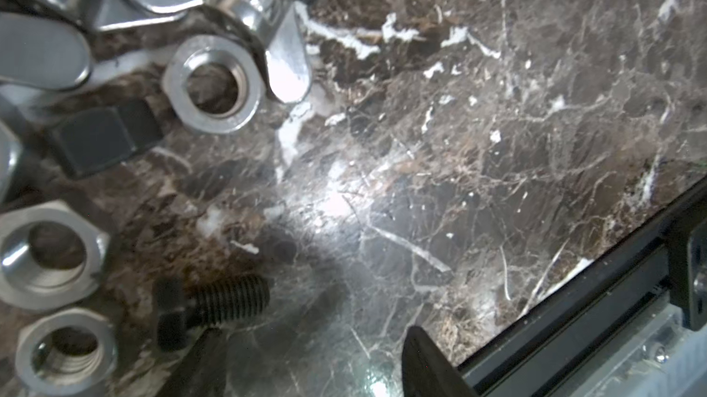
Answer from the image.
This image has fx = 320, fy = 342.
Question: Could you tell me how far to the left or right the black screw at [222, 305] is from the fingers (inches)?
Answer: left 1.0 inches

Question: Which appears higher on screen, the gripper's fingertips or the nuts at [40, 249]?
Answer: the nuts at [40, 249]

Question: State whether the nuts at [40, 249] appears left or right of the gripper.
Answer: left

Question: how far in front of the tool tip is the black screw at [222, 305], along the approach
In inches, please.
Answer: 0.2 inches

